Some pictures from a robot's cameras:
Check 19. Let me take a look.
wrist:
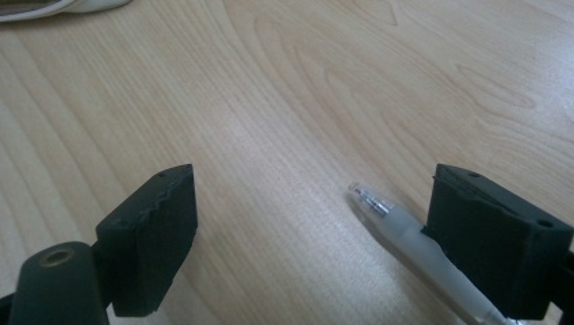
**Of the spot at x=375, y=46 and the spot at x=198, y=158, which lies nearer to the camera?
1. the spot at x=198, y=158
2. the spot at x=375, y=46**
1

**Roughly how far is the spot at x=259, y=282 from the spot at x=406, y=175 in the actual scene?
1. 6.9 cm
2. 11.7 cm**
1

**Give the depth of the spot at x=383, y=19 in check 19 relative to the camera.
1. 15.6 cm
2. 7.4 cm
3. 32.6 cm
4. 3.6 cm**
1

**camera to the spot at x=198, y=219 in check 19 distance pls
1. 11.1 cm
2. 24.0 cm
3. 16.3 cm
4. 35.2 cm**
1

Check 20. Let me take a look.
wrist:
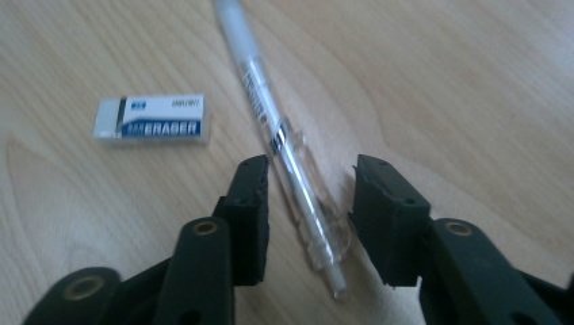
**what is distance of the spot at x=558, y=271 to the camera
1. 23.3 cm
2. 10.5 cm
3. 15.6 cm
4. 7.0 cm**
2

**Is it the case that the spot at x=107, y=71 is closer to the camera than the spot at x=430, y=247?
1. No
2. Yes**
1

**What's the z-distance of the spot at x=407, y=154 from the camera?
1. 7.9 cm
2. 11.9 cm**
2

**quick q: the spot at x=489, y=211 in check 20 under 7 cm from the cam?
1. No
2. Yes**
1

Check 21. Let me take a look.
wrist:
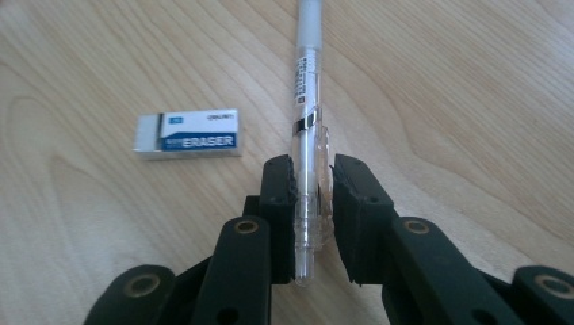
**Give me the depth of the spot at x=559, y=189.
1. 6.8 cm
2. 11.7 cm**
2

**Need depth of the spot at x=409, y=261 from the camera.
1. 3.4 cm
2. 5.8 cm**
2

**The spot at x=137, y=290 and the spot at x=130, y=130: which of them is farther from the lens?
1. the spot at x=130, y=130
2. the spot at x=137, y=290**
1

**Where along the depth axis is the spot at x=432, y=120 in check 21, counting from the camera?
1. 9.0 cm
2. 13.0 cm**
2

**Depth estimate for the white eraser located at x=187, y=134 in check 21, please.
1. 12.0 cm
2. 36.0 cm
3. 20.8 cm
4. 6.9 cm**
1

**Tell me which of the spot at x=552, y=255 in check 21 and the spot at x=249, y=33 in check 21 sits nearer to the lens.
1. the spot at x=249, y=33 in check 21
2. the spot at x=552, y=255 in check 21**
2

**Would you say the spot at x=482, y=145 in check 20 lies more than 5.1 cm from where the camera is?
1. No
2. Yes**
2

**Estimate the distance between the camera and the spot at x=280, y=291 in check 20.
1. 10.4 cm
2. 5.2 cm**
1

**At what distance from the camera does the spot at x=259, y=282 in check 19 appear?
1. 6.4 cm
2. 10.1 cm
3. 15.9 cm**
2

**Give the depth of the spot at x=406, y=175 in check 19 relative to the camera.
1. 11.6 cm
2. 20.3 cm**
1

